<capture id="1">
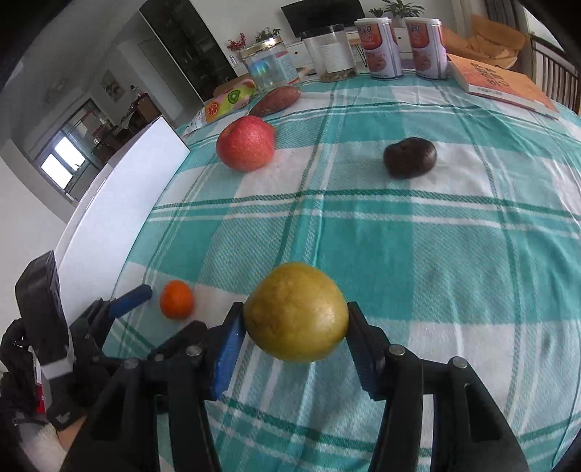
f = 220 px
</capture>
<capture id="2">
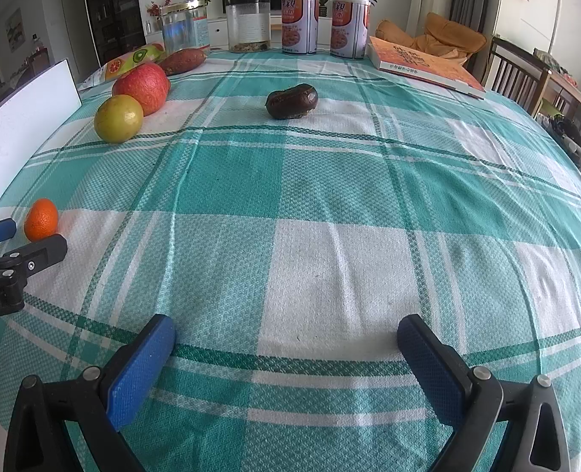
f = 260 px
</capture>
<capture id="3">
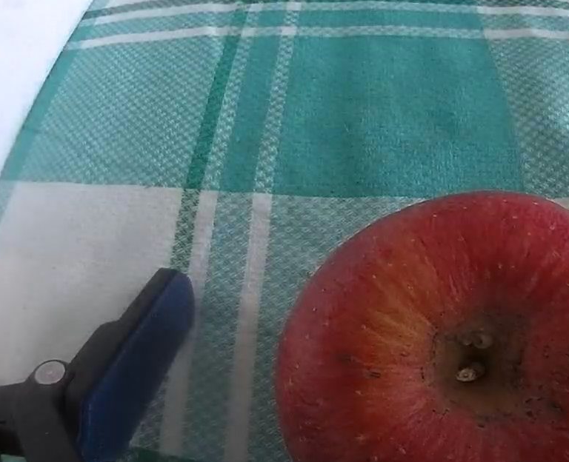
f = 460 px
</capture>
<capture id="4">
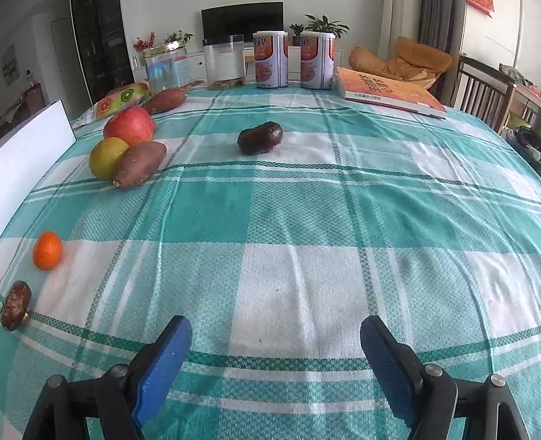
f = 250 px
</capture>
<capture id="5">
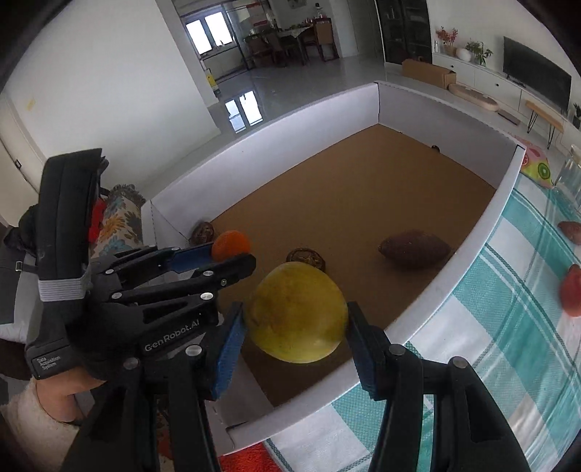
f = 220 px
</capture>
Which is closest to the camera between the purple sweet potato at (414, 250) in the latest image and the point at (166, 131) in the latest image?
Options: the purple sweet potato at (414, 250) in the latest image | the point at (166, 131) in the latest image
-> the purple sweet potato at (414, 250) in the latest image
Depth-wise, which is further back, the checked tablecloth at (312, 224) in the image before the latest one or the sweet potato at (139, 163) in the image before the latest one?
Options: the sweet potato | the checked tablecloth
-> the sweet potato
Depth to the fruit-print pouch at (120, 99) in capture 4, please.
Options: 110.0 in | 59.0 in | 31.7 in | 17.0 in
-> 17.0 in
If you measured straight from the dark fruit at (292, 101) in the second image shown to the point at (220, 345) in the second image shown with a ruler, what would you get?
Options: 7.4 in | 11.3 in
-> 7.4 in
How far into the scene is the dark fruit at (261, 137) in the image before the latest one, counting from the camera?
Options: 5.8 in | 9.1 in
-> 9.1 in
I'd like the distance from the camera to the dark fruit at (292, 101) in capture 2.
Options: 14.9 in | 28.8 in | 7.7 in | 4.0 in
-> 7.7 in
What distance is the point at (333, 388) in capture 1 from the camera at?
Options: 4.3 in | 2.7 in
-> 4.3 in
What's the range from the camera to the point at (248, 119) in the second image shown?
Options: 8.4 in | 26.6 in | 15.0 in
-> 8.4 in
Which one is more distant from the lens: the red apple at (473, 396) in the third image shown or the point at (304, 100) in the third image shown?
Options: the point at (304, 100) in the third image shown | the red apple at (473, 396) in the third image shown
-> the point at (304, 100) in the third image shown
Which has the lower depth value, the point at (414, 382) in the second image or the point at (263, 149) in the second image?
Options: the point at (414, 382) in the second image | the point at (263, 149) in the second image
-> the point at (414, 382) in the second image
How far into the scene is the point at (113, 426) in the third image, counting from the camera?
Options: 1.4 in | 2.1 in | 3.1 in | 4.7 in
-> 3.1 in
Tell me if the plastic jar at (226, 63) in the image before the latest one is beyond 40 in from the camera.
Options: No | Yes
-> No
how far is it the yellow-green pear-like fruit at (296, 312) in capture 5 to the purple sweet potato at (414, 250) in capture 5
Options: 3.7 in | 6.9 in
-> 6.9 in
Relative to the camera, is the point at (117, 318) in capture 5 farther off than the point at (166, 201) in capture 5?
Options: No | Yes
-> No
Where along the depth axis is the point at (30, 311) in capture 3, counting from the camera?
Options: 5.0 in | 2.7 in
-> 5.0 in
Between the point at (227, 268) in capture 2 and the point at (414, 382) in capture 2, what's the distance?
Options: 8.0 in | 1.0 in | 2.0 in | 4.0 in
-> 4.0 in
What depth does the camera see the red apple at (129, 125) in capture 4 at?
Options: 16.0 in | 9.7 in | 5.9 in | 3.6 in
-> 9.7 in
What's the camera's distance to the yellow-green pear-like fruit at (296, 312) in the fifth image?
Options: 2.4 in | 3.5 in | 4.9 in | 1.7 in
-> 3.5 in
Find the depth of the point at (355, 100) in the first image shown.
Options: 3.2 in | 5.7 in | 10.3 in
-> 10.3 in
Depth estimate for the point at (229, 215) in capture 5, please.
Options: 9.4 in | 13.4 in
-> 13.4 in
